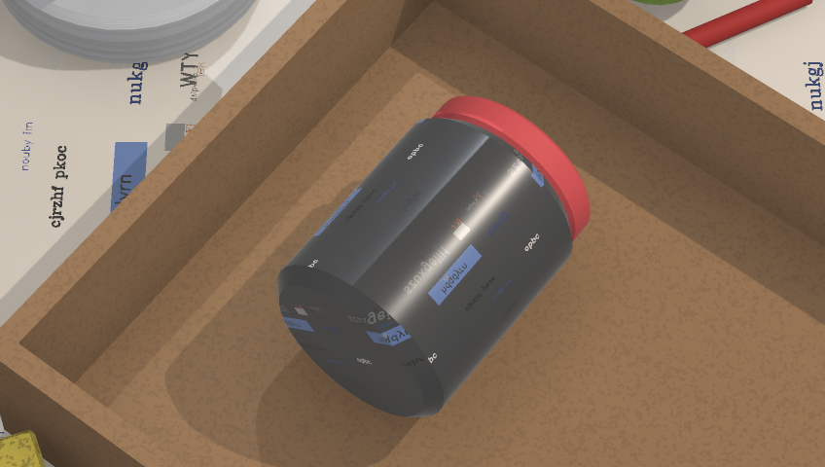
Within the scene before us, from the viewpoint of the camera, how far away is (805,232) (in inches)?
45.07

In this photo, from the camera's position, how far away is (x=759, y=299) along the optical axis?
1.129 meters

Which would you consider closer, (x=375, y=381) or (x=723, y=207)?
(x=375, y=381)

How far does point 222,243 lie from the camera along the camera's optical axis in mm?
1140

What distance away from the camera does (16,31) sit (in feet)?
3.936

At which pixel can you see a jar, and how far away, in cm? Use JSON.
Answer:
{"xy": [434, 256], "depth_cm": 103.9}

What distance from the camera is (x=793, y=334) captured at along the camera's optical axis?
112.1 centimetres

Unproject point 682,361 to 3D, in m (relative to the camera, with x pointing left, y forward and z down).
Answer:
(-0.117, 1.113, 0.055)

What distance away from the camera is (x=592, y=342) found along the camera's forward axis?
43.98 inches

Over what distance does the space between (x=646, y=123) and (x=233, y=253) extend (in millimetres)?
197

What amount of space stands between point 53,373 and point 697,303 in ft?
0.946

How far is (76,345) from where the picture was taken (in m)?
1.083

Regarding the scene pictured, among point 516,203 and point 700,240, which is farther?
point 700,240

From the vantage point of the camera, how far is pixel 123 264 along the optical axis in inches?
42.36

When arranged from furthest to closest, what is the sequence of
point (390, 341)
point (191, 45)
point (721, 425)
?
point (191, 45)
point (721, 425)
point (390, 341)

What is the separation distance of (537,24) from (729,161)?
0.107 metres

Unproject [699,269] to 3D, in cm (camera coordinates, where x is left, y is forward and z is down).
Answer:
(-12.7, 113.6, 1.6)

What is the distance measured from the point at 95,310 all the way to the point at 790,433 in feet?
0.983
